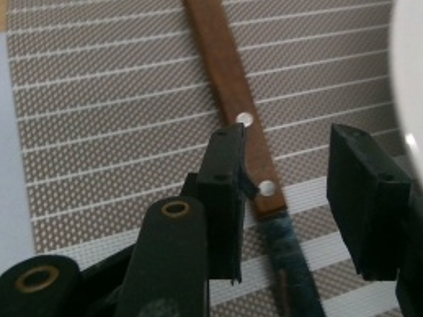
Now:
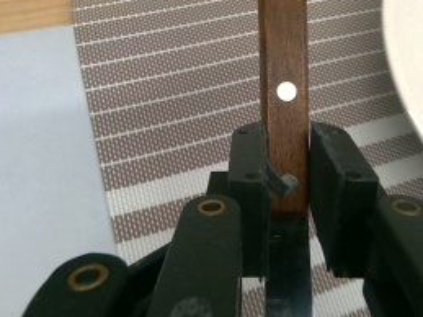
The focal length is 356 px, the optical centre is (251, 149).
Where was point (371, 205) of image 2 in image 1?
on the gripper
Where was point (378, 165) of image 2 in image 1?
hidden
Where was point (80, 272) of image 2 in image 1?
on the gripper
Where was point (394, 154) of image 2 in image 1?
hidden
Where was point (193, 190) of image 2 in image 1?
hidden
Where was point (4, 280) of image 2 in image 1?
out of view
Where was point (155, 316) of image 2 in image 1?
on the gripper
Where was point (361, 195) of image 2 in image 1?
on the gripper
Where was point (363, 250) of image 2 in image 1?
on the gripper
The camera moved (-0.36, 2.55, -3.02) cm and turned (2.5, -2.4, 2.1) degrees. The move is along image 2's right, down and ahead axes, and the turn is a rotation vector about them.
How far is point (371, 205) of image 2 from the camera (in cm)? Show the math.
In image 1: it moves with the camera, so can't triangulate
Estimated depth ≈ 7.4 cm
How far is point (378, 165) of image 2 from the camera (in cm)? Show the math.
In image 1: hidden, so can't triangulate
Estimated depth ≈ 17.1 cm
